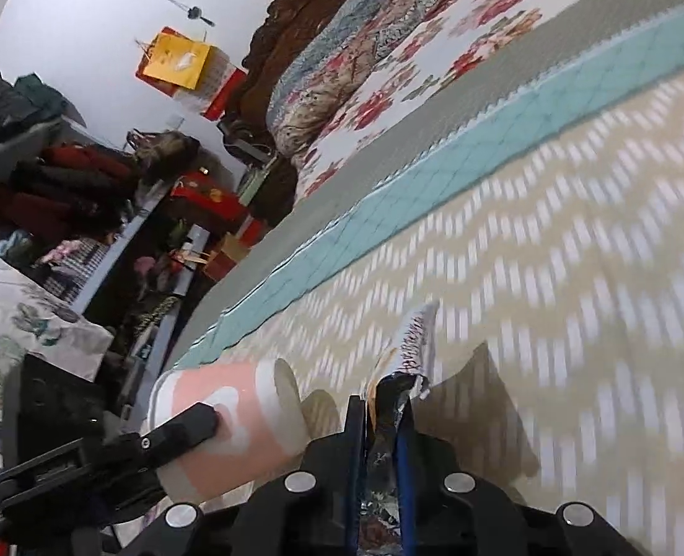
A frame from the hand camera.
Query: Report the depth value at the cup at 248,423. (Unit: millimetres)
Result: 171
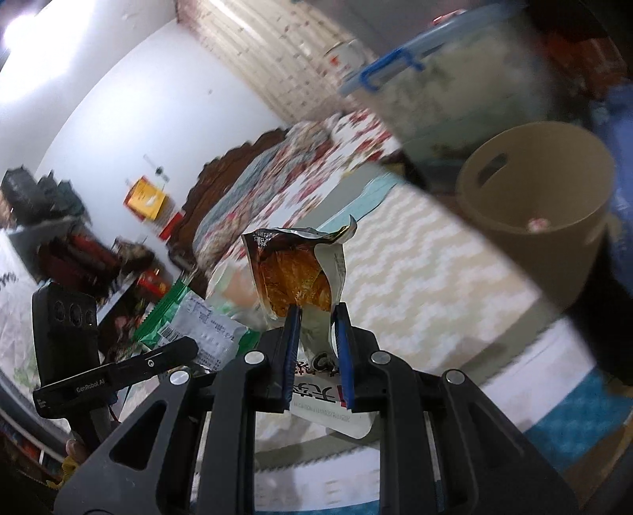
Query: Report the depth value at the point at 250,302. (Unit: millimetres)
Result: 371
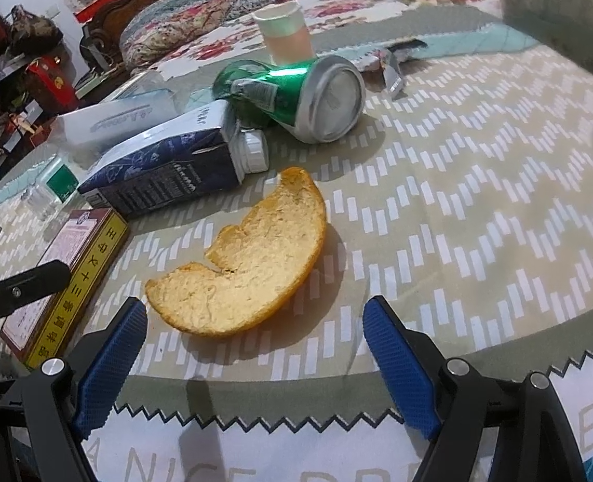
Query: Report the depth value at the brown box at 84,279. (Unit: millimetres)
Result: 171
